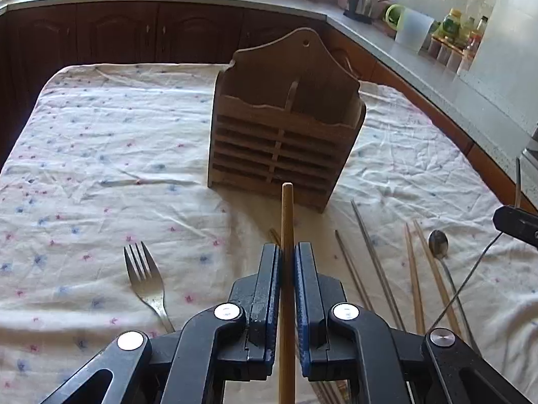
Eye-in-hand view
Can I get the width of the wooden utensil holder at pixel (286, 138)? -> Looks like 14.9 cm.
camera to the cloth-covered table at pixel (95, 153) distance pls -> Estimated at 35.9 cm.
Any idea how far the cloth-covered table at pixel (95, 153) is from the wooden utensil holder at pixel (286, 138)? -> Roughly 25.2 cm in a straight line.
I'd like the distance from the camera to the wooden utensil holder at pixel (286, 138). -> Depth: 32.0 cm.
